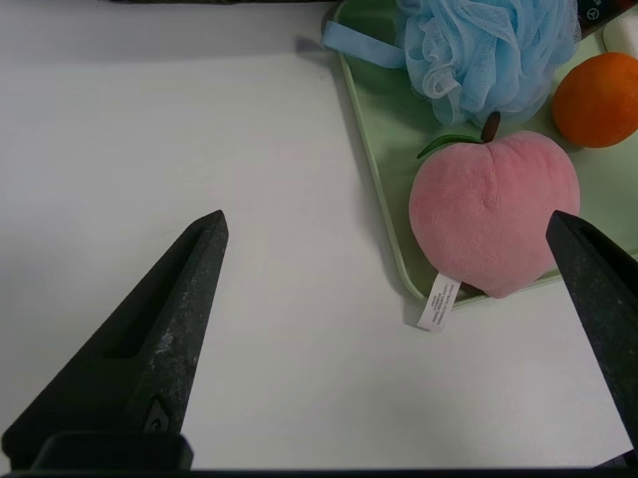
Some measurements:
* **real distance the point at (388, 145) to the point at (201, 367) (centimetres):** 21.3
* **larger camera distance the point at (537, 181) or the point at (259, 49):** point at (259, 49)
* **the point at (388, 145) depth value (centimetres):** 34.0
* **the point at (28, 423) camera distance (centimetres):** 6.6
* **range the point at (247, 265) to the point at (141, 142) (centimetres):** 11.4
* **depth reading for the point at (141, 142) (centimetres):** 30.5
